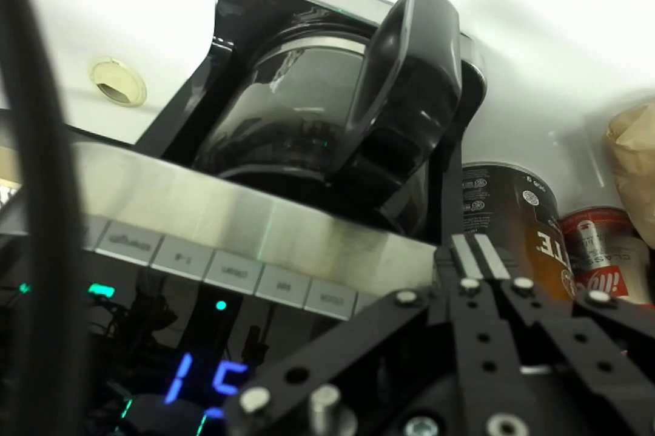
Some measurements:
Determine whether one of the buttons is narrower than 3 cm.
yes
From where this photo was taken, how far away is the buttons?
15.0 cm
